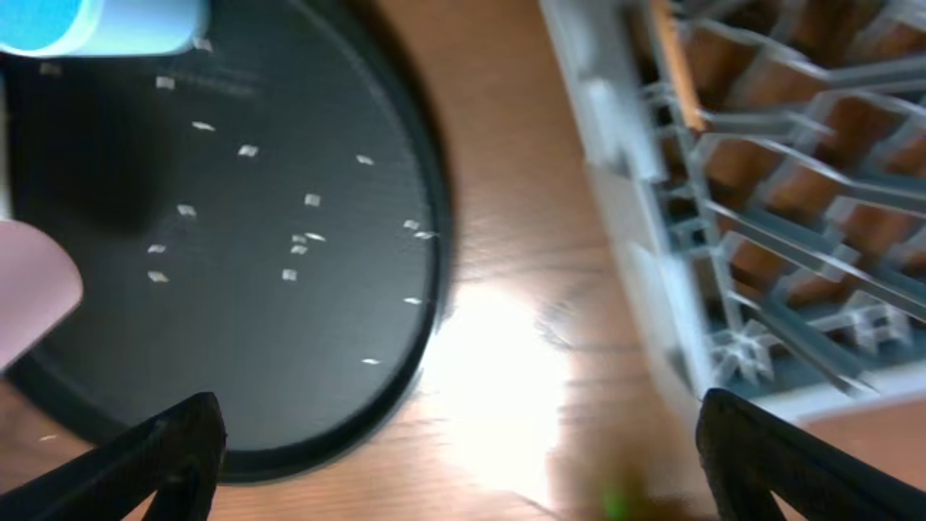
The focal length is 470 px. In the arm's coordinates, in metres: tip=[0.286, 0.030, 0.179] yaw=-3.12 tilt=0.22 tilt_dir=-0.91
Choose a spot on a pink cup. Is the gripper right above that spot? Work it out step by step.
Pink cup: pixel (39, 277)
Going straight down, the gripper lands at: (504, 238)
Gap right in the image ~ -0.227 m
Gap up in the image ~ -0.010 m
Image right, in the arm's axes = (cos(yaw), sin(yaw)) = (cos(-3.12), sin(-3.12)) = (-1.000, -0.022)
Image up, in the arm's axes = (-sin(yaw), cos(yaw)) = (0.022, -1.000)
Move = gap right * image right + gap up * image up = -0.227 * (-1.000, -0.022) + (-0.010) * (0.022, -1.000) = (0.227, 0.015) m
Target = tip + move = (0.286, 0.030) + (0.227, 0.015) = (0.513, 0.045) m
Length of the move = sqrt(0.227**2 + 0.015**2) = 0.227 m
Lined up (within 0.02 m)? 0.227 >= 0.02, so no
